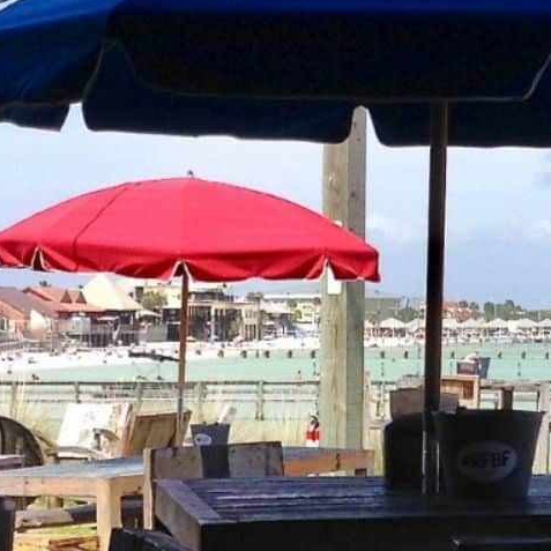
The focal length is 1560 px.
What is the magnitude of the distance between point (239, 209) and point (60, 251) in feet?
2.62

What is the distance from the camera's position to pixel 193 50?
7.09ft

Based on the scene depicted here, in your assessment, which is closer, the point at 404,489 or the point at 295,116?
the point at 404,489

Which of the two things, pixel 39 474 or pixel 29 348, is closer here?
pixel 39 474

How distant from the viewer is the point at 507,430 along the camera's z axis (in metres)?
2.60

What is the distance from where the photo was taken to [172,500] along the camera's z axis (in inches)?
107

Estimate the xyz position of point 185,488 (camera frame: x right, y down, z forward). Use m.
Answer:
(-0.17, 0.39, 2.90)

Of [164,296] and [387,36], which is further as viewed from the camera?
[164,296]

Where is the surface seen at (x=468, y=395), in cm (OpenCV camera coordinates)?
(143, 89, 1165)

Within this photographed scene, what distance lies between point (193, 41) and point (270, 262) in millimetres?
4355

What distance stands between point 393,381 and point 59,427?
803 centimetres

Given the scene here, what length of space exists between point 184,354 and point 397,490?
489cm

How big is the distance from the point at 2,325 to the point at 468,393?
2054 cm

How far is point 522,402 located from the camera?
17.7m

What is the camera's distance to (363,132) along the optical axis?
8473 millimetres

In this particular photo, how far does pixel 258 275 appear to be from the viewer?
6495 millimetres

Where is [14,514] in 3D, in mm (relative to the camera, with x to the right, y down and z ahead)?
(-415, 380, 2495)

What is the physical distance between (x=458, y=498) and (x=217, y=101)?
4.60ft

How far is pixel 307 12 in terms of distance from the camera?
214cm

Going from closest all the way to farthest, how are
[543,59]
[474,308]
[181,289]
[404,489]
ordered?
[543,59], [404,489], [181,289], [474,308]

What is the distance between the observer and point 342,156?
27.4 feet

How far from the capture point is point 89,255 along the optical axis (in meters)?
6.57

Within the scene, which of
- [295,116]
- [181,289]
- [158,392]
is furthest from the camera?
[158,392]
